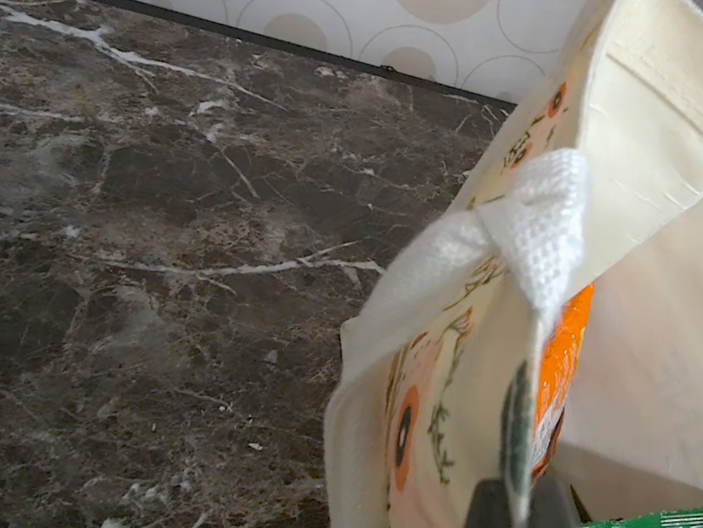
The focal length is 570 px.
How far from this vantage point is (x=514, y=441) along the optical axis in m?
0.087

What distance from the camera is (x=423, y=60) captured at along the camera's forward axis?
57.7 cm

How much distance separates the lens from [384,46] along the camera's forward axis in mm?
566

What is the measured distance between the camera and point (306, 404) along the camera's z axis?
38.0 centimetres

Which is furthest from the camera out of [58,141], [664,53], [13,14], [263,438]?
[13,14]

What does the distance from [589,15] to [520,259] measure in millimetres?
96

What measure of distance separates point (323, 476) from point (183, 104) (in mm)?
276

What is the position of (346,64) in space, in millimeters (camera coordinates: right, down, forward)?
(-2, -177, 549)

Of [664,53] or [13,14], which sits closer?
[664,53]

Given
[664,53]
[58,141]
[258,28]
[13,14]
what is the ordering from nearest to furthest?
[664,53] → [58,141] → [13,14] → [258,28]

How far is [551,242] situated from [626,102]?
0.308 ft

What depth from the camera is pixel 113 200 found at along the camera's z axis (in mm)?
423

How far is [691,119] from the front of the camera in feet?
0.526

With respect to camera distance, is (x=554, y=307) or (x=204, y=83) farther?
(x=204, y=83)

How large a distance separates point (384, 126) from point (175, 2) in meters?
0.209

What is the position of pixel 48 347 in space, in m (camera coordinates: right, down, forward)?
(-0.151, 0.037, 0.371)

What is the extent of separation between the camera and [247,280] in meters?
0.413

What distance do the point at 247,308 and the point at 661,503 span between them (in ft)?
0.886

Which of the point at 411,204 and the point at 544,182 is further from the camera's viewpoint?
the point at 411,204

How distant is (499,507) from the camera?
86 millimetres

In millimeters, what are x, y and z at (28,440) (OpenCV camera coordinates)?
(-148, 76, 348)

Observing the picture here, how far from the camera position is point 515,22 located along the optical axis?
53.5cm

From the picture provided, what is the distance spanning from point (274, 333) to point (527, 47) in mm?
371
